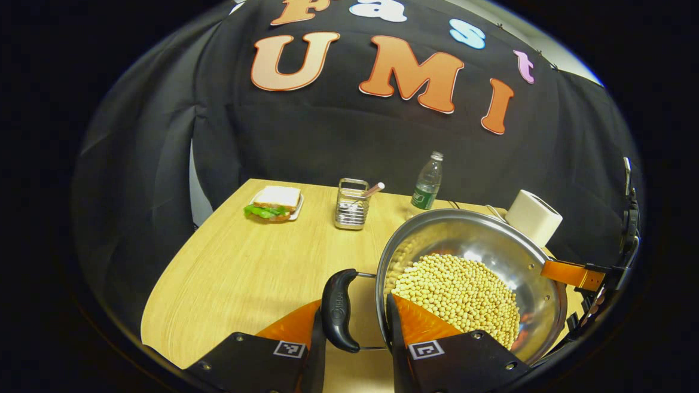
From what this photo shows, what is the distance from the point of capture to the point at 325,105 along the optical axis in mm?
613

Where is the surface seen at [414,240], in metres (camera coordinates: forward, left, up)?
(0.198, -0.072, -0.054)

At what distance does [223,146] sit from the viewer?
2.120 feet

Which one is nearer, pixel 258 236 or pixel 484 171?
pixel 258 236

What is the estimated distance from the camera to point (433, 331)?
0.231ft

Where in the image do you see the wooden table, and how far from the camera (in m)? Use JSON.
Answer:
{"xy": [242, 262], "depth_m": 0.304}

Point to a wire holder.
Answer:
[352,204]

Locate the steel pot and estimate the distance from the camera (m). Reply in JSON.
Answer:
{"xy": [487, 238], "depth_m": 0.218}

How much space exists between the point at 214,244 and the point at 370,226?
38.1 centimetres

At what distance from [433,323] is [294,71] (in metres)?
0.776

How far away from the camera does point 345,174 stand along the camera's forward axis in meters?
0.754

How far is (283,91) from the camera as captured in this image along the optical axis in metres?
0.569

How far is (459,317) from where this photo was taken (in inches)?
4.99

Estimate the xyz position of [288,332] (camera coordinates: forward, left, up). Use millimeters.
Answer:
(75, 34, -83)

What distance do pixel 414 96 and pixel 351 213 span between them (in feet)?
1.739

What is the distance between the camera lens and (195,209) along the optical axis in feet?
1.956

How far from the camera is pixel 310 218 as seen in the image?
479mm

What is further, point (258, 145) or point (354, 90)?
point (258, 145)

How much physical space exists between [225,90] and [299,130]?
0.382 m

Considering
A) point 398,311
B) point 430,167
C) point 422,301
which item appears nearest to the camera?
point 398,311

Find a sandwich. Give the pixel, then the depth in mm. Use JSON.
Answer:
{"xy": [275, 203], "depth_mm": 425}
